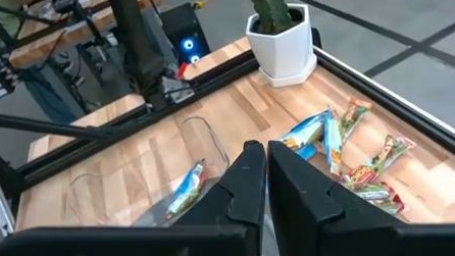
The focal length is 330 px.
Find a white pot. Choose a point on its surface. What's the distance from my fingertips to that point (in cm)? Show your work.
Where the fingertips would meet: pixel (272, 158), depth ≈ 10.9 cm
White pot: pixel (284, 51), depth ≈ 67.6 cm
Ahead = object depth − fingertip depth = 67.6 − 10.9 = 56.7 cm
Right of the fingertips ≈ 7.9 cm
Down from the fingertips ≈ -12.0 cm
Total distance = √(ahead² + right² + down²) = √(56.7² + 7.9² + (-12.0)²) = 58.5 cm
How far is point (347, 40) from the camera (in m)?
2.341
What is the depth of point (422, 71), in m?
1.865
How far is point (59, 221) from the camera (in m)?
0.629
